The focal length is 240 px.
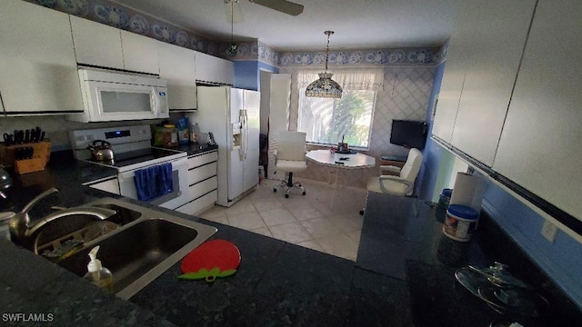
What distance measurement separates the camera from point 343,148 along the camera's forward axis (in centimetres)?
390

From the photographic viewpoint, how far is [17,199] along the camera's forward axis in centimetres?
141

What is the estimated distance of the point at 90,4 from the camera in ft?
7.65

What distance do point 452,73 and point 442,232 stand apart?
0.87 meters

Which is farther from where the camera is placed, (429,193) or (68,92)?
(429,193)

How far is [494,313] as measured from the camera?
2.39 ft

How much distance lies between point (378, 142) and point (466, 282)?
140 inches

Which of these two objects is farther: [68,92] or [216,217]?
[216,217]

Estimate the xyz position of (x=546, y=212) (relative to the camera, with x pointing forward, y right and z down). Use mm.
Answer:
(481, 520, 99)

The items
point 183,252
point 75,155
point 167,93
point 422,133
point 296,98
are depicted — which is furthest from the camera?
point 296,98

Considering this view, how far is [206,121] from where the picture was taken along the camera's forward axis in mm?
3250

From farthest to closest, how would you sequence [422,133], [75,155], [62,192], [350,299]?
[422,133]
[75,155]
[62,192]
[350,299]

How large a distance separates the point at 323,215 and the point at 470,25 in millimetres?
2683

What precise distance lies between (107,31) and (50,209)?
1.74 meters

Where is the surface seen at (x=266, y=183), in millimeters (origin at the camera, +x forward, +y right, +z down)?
(4469, -456, 387)

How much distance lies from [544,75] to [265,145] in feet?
13.8

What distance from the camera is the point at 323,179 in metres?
4.61

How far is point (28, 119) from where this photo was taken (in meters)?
2.03

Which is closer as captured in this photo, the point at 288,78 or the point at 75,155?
the point at 75,155

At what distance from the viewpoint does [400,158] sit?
12.5 feet

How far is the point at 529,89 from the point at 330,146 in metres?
3.90

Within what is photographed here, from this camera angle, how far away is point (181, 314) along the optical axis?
0.67 meters

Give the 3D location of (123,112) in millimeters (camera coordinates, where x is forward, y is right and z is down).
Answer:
(2283, -1621, -497)
